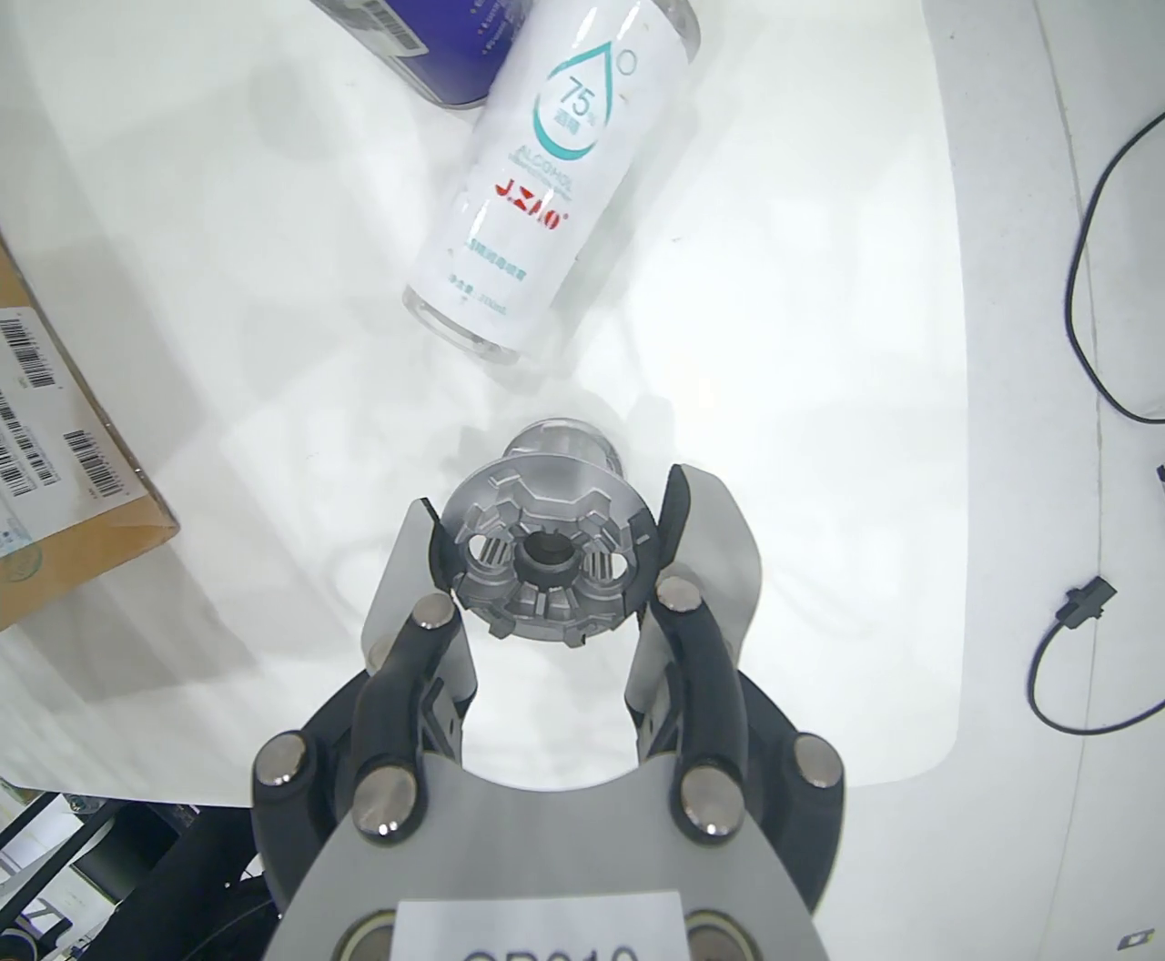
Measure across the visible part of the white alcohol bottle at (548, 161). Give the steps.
True span ≈ 3.9 cm
Edge pixels: (475, 126), (614, 194)
Span in the image = √((614 − 475)² + (194 − 126)²) = 155 px
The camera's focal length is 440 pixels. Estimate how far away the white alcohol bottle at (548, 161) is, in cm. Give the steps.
Distance = focal length × true span / span in the image = 440 × 3.9 / 155 = 11.1 cm
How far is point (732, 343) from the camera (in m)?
0.15
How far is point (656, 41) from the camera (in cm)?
9.4
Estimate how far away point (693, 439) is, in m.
0.16
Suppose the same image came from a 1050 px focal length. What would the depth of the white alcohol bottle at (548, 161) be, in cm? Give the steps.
Distance = focal length × true span / span in the image = 1050 × 3.9 / 155 = 26.4 cm
